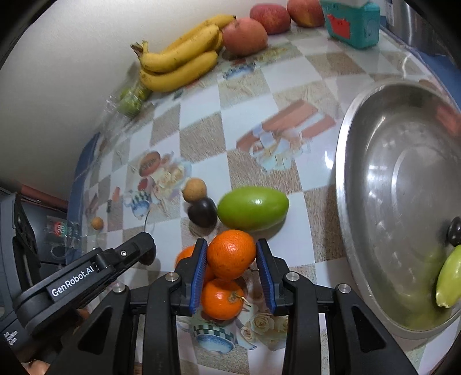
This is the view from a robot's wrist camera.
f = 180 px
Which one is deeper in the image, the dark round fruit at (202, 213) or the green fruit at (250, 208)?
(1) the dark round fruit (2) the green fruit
(1) the dark round fruit
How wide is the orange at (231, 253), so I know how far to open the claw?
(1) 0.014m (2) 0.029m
(2) 0.029m
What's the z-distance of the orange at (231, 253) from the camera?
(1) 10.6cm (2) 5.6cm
(1) 10.6cm
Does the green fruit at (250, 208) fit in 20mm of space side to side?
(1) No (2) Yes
(1) No
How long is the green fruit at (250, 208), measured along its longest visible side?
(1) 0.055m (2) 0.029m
(1) 0.055m
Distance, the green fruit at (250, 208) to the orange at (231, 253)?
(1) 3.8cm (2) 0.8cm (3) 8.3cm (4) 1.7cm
(1) 3.8cm
